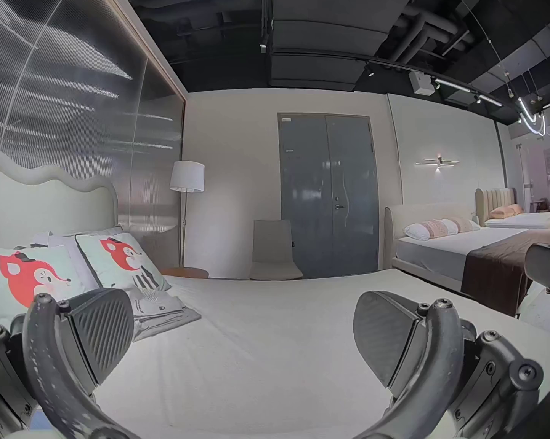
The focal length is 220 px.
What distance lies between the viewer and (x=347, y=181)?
2.956 meters

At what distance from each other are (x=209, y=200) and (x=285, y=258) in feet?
4.537

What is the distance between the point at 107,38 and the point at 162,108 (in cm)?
120.9

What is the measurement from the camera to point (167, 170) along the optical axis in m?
2.337

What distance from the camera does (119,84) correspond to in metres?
1.201

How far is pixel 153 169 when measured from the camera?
78.41 inches

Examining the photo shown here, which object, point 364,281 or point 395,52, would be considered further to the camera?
point 395,52

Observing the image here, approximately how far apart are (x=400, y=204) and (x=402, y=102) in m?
1.716

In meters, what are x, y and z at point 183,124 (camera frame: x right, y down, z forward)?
(-1.327, -1.382, 2.764)

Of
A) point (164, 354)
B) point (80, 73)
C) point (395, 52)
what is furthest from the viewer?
point (395, 52)

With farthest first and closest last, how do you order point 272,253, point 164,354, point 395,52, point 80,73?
point 395,52 > point 272,253 > point 80,73 > point 164,354

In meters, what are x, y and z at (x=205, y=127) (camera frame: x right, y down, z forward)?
(-0.979, -1.310, 2.791)

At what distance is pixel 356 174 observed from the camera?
2962mm

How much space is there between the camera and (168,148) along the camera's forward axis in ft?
7.621

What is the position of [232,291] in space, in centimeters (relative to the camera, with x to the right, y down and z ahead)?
(-22.0, 39.4, 112.8)

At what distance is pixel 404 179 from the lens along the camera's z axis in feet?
9.805

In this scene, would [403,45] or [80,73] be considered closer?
[80,73]

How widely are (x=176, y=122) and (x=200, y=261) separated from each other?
6.410 feet

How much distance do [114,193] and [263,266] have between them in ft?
4.532

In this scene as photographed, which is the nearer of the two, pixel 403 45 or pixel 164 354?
pixel 164 354

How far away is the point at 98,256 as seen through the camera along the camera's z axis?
2.378ft

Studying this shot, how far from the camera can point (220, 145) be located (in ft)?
9.222

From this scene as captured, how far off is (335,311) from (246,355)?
0.453 meters
